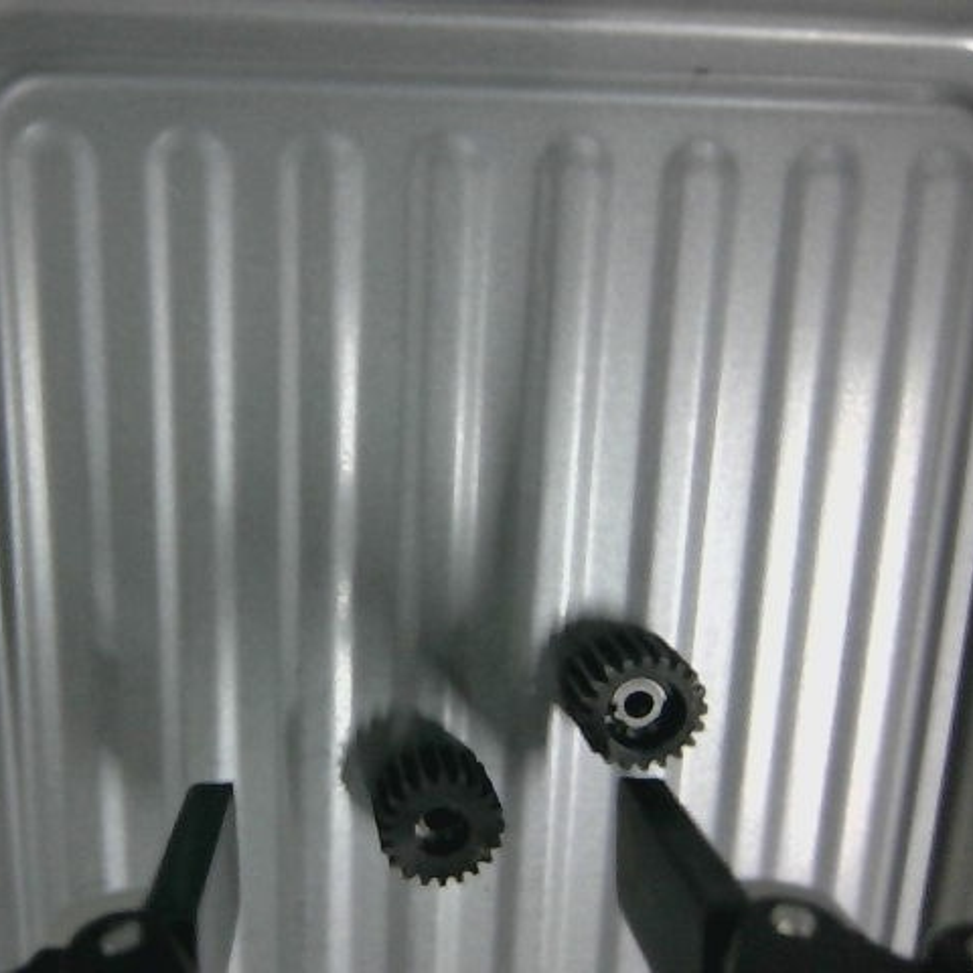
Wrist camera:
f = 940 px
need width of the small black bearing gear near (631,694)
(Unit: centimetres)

2.4 centimeters

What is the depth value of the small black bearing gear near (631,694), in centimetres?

16.0 centimeters

